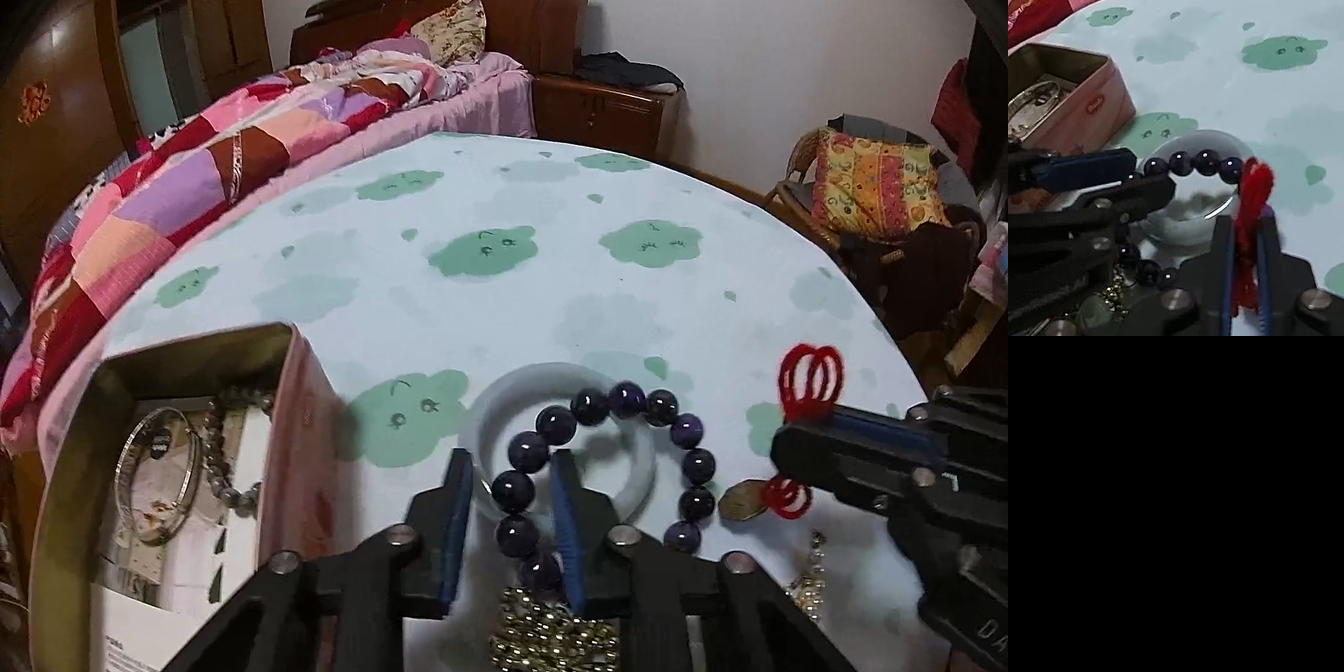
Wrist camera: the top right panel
> Does the camera see the surface at (1136, 25) from a shorter distance than the surface at (1132, 332)? True or false?
False
> Does the camera see the surface at (1303, 320) from a shorter distance than the surface at (1323, 286)? True or false?
True
> Does the camera see the surface at (1173, 60) from a shorter distance than the surface at (1189, 263)? True or false?
False
> Guess how far the surface at (1161, 327) is from the lens. Round it.
Its depth is about 7 centimeters.
> In the actual world, the surface at (1189, 263) is how far from the surface at (1323, 286)? Round it.
Looks like 8 centimeters.
> For the log: distance between the surface at (1161, 327) and the surface at (1136, 25)? Round it.
Roughly 34 centimeters.
